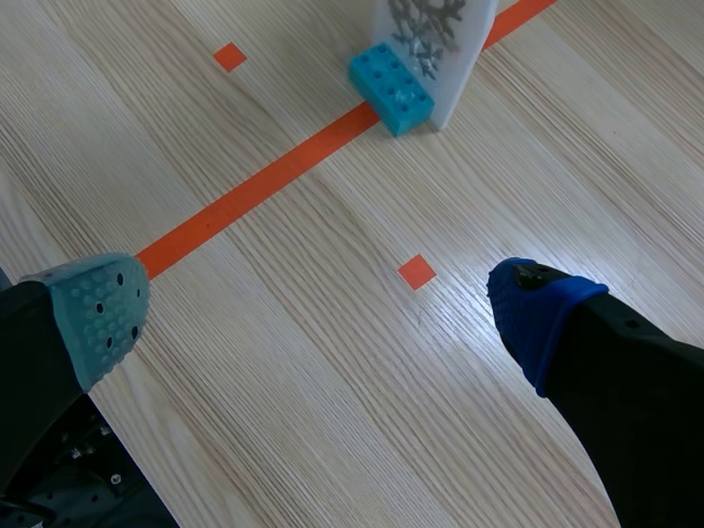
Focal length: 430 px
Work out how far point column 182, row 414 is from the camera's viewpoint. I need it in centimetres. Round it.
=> Approx. 26 centimetres.
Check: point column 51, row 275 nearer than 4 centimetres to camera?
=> Nope.
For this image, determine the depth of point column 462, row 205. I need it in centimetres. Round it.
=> Approx. 32 centimetres.
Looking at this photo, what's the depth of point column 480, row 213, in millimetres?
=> Approx. 320 millimetres.
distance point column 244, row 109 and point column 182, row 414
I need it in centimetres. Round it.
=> Approx. 22 centimetres.
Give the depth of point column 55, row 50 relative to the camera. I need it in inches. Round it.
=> Approx. 12 inches.
